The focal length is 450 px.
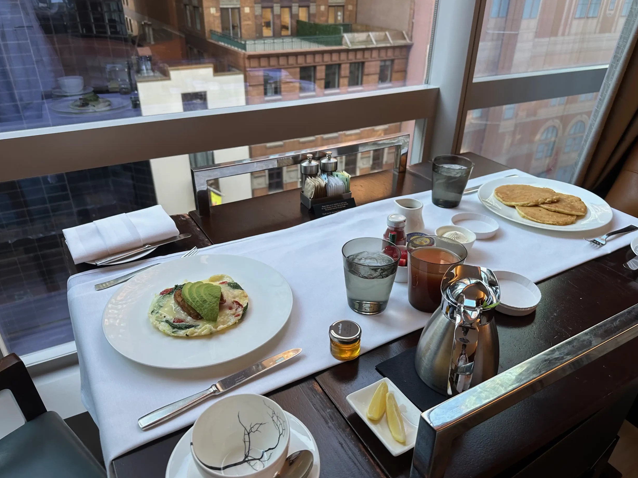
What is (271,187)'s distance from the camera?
154cm

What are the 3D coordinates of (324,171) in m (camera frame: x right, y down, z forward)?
(0.01, -0.17, 1.16)

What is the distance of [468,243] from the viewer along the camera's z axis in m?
0.95

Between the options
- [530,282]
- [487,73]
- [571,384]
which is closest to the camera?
[571,384]

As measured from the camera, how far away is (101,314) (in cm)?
77

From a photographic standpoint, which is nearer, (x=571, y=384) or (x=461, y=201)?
(x=571, y=384)

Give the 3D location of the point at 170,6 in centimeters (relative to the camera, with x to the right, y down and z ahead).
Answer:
(-43, -67, 131)

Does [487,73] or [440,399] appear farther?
[487,73]

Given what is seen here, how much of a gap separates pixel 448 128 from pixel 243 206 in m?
1.01

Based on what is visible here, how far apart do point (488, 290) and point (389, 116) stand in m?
1.23

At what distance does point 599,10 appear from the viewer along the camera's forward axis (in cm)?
199

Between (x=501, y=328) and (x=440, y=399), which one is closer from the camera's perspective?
(x=440, y=399)

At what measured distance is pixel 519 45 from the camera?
1889 mm

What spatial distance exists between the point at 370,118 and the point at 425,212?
656mm

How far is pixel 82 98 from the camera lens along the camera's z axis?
4.11 feet

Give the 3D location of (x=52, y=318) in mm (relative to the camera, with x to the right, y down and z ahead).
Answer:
(-913, 271, 1549)

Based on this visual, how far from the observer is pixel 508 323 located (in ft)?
2.52

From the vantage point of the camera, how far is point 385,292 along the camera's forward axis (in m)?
0.76

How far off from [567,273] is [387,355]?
45cm

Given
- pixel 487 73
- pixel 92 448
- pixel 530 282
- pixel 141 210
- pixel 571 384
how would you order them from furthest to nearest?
1. pixel 487 73
2. pixel 92 448
3. pixel 141 210
4. pixel 530 282
5. pixel 571 384

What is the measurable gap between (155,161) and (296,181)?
45 cm

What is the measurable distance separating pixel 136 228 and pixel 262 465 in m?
0.61

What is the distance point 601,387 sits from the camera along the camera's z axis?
64 cm
